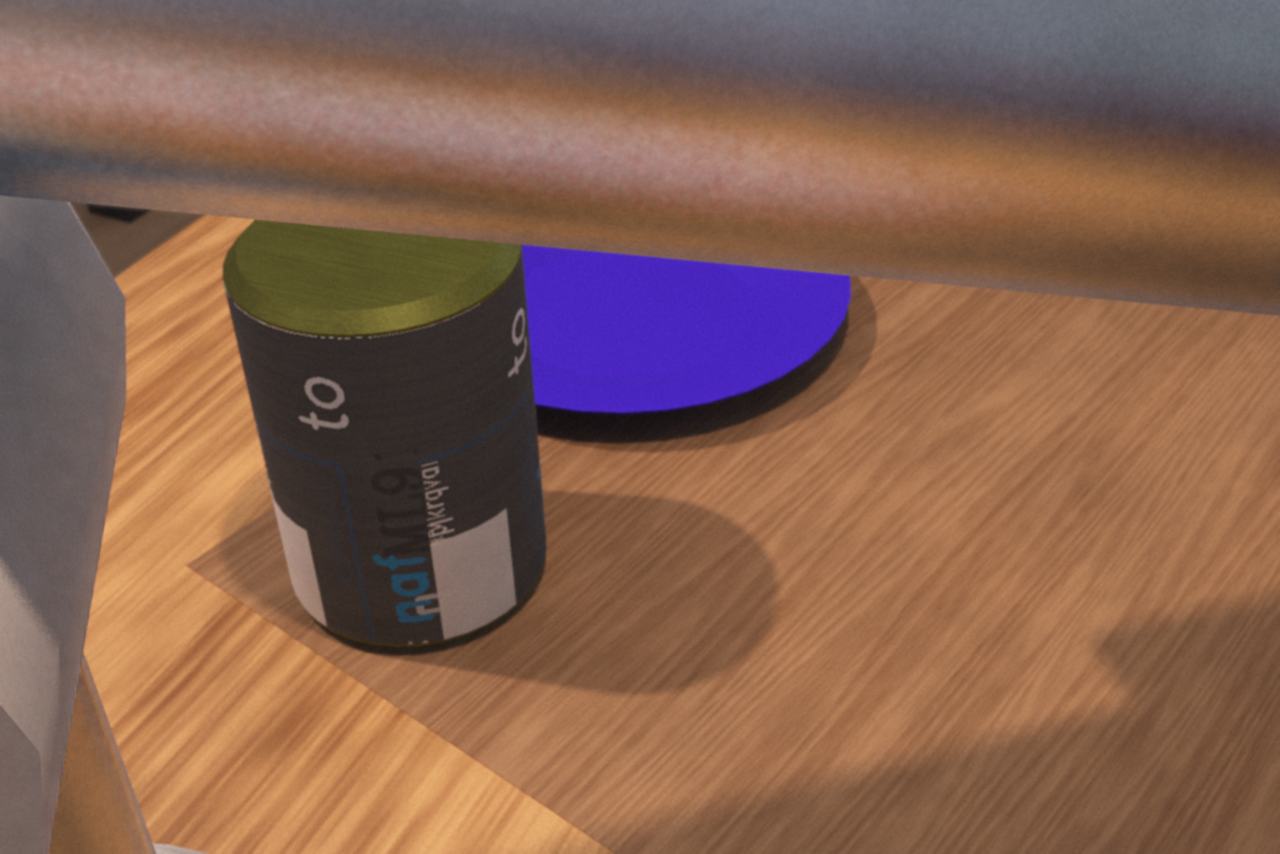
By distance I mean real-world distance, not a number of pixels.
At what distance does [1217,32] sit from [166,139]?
126 mm

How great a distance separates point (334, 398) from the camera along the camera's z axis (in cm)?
35.0

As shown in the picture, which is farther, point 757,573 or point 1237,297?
point 757,573

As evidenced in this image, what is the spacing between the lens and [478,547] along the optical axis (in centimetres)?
38.9

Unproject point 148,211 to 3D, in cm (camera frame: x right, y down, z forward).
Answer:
(-81.8, -35.9, 245.3)

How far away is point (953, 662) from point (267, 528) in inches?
8.12

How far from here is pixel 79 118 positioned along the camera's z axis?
14.7 centimetres

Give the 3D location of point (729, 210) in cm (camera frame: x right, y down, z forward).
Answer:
(1.1, -2.6, 17.6)

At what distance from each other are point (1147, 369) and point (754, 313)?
13.6cm

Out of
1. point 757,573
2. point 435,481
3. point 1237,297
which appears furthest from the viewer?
point 757,573

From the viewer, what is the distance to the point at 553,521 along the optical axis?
1.465ft

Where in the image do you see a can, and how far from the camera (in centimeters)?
(393,424), 35.5 centimeters

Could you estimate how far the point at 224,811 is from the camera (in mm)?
364

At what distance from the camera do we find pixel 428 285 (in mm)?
347

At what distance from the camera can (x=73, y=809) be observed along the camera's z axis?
213 mm

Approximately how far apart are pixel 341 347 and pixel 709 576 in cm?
13.8

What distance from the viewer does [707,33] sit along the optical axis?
16.0 cm

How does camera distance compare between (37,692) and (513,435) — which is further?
(513,435)
